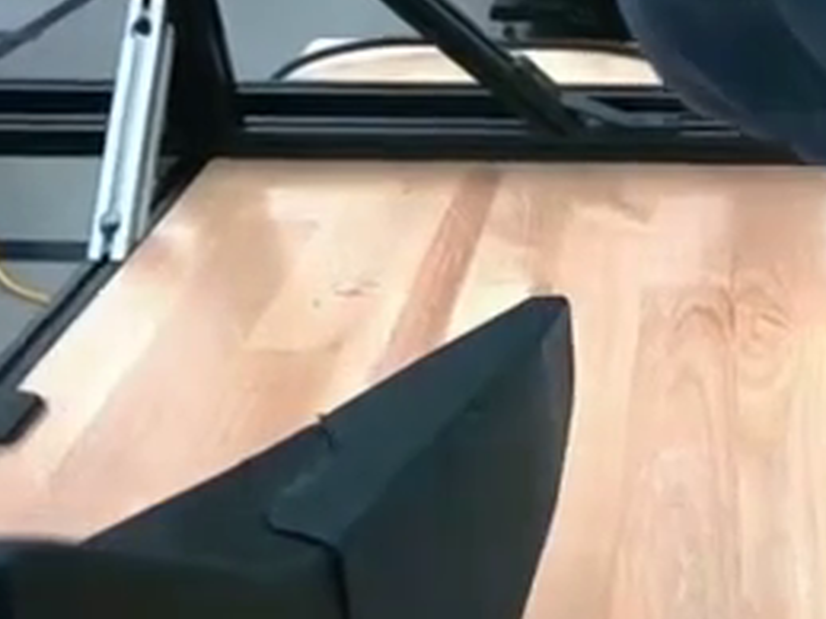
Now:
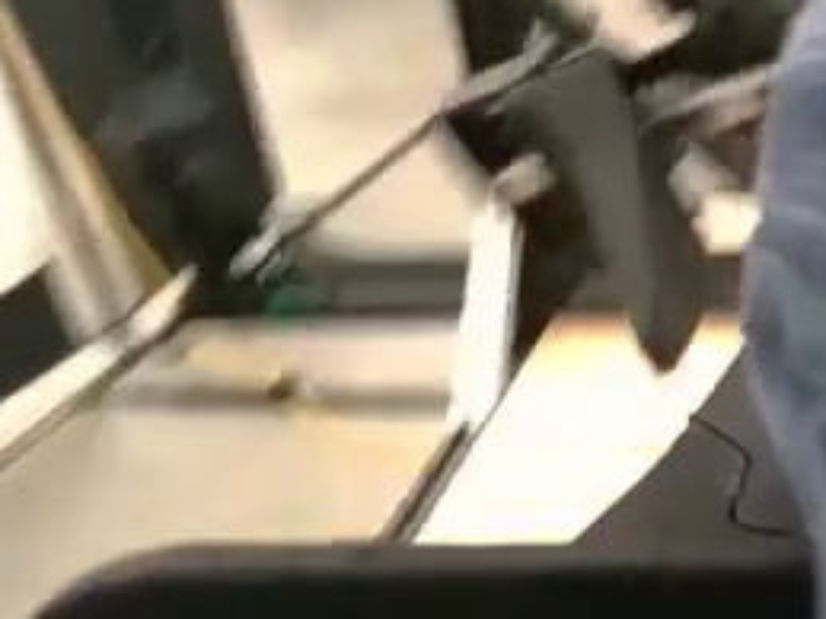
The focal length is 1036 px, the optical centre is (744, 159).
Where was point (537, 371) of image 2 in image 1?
[196, 209]
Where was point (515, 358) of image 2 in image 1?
[172, 195]
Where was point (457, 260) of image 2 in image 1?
[116, 89]
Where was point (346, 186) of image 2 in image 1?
[32, 23]
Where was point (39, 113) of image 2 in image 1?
out of view
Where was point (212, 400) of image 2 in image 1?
out of view
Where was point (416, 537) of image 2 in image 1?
[30, 378]
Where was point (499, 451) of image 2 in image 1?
[139, 290]
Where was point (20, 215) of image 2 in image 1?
out of view
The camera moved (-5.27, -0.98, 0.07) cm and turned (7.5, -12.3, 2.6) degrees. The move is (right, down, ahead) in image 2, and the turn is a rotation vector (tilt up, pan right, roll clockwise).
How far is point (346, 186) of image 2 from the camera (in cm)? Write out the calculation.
In image 1: (32, 23)
Lens distortion: too large to triangulate
Depth by eye ≈ 327.3 cm
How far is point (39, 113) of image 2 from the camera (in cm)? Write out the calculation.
In image 1: out of view, so can't triangulate
Depth by eye ≈ 232.4 cm
